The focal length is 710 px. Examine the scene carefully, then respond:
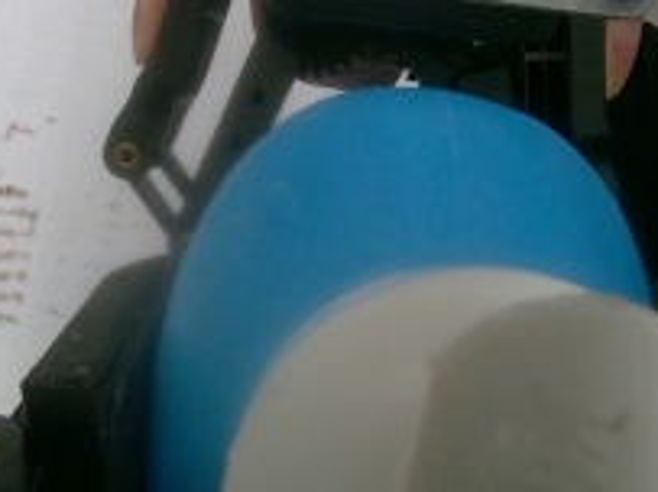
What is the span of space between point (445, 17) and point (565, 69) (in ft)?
0.087

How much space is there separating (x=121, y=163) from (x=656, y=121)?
460mm

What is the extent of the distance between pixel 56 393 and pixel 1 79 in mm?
351

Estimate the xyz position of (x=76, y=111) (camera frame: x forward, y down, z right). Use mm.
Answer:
(374, -72, -136)

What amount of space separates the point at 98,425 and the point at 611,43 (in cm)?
13.3

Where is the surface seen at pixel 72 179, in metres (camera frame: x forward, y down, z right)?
(0.371, -0.035, -0.137)

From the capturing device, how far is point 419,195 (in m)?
0.070

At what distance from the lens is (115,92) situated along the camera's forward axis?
1.237 feet

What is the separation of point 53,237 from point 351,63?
272 millimetres

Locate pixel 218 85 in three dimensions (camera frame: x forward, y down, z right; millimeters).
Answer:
(382, -87, -60)

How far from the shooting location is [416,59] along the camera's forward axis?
142 millimetres

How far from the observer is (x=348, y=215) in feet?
0.231

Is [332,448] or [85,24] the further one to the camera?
[85,24]

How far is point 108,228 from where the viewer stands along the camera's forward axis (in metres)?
0.372

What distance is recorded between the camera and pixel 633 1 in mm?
108

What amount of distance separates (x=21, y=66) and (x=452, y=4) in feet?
1.025

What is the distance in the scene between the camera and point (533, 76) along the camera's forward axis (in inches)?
5.62

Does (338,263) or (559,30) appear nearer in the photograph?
(338,263)

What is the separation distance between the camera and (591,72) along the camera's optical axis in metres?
0.137

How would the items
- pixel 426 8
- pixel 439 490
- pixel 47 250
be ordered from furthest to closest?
pixel 47 250
pixel 426 8
pixel 439 490

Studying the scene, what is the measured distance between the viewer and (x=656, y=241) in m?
0.504

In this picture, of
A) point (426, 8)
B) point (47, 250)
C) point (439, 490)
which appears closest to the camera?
point (439, 490)

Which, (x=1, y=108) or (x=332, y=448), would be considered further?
(x=1, y=108)
